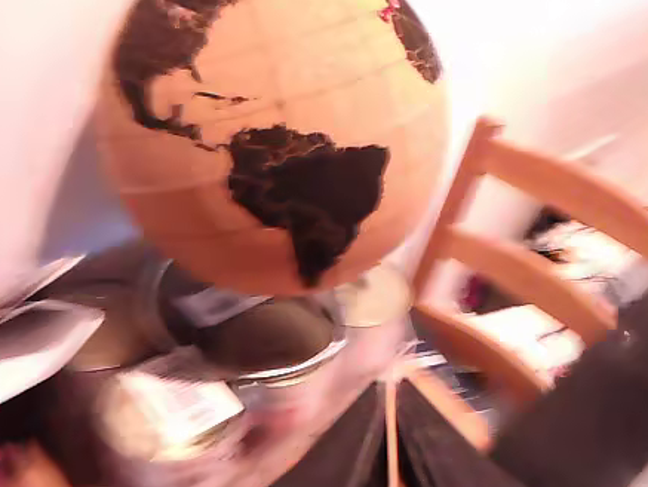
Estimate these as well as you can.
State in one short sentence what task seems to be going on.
The gripper seems to be moving around a cluttered surface, though the exact task isn't clear.
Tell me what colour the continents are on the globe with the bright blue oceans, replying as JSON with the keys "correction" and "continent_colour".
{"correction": "The globe's oceans are orange or tan, not bright blue.", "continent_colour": "dark brown or black"}
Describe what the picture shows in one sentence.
A blurry view shows a large orange-tan globe with dark continents above a cluttered surface, with a slatted wooden chair back to the right and dark gripper fingers at the bottom.
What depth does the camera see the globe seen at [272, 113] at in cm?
36.8 centimetres
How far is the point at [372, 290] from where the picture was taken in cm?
61.7 centimetres
